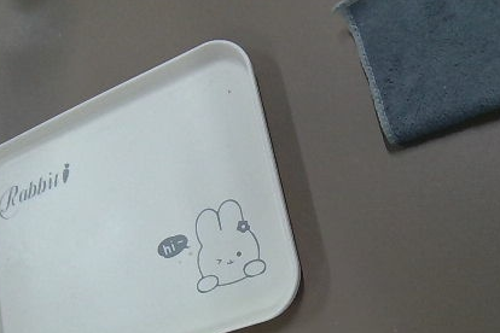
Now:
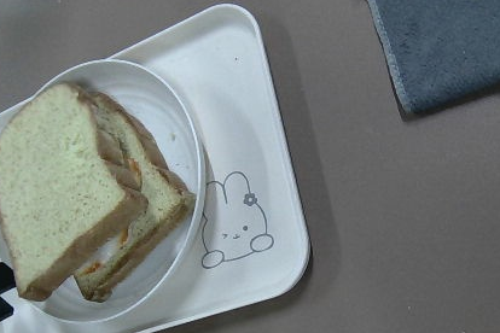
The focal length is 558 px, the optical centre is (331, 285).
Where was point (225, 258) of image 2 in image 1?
[219, 283]
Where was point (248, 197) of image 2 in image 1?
[241, 224]
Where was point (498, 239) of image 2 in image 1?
[479, 265]
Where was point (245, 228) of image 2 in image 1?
[239, 254]
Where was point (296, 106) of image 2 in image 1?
[286, 137]
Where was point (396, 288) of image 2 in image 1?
[383, 312]
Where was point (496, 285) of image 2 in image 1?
[478, 309]
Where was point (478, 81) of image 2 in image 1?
[458, 114]
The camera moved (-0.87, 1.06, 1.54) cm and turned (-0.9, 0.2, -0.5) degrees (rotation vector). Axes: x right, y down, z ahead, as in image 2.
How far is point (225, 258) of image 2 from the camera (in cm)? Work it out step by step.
Match in image 1: (219, 283)
Lens distortion: small
Without the rotation = (219, 283) rotated by (0.9, -0.2, 0.5) degrees = (217, 273)
Parallax in y = 273 - 258 = 15 px
Pixels from centre = 273 - 285 = -12 px
Depth = (focal length * move down - pixels from centre * move ahead) / parallax = (558 * 1.06 - (-12) * 1.54) / 15 = (591.48 - (-18.48)) / 15 = 609.96 / 15 = 40.7 cm
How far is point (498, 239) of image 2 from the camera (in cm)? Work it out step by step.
Match in image 1: (479, 265)
Lens distortion: small
Without the rotation = (479, 265) rotated by (0.9, -0.2, 0.5) degrees = (477, 258)
Parallax in x = 477 - 498 = -21 px
Pixels from centre = 477 - 331 = 146 px
Depth = (focal length * move right - pixels from centre * move ahead) / parallax = (558 * (-0.87) - 146 * 1.54) / (-21) = (-485.46 - 224.84) / (-21) = -710.3 / (-21) = 33.8 cm
